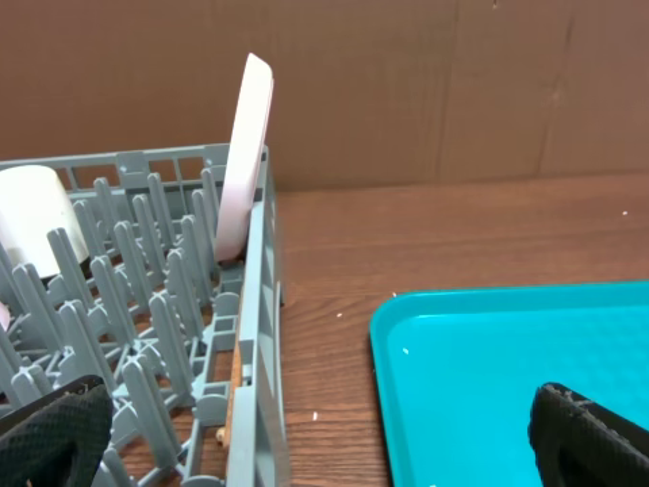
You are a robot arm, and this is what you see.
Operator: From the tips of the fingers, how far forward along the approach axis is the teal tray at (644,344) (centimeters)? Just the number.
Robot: 19.3
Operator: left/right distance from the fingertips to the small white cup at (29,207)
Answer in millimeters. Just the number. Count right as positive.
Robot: -247
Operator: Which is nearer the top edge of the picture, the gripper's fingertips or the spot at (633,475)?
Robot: the gripper's fingertips
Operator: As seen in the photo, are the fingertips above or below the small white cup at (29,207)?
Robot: below
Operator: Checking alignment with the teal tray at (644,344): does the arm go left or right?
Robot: right
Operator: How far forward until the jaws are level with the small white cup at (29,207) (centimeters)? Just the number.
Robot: 27.2
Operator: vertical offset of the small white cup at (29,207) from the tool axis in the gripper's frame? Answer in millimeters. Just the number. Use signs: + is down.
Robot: 61
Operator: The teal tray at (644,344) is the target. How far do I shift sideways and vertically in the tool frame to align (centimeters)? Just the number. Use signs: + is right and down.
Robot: [24.4, 14.1]
